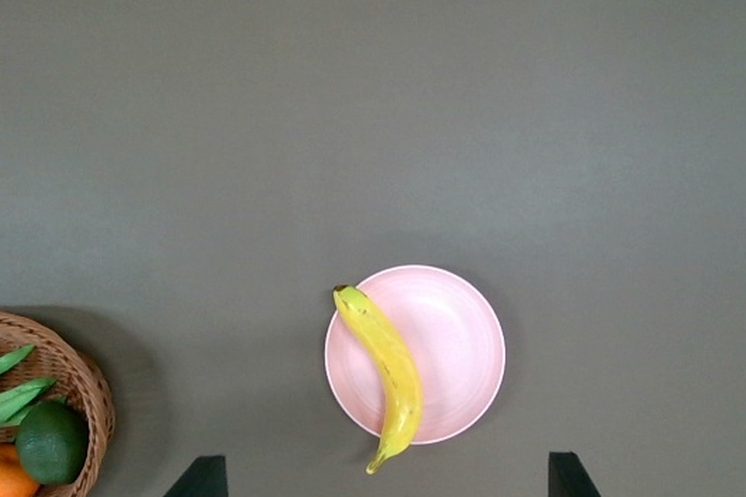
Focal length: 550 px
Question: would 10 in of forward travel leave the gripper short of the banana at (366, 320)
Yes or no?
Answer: Yes.

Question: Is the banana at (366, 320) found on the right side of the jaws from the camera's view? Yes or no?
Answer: No.

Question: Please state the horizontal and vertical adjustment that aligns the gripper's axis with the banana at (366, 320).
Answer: 1.8 in left / 1.7 in down.

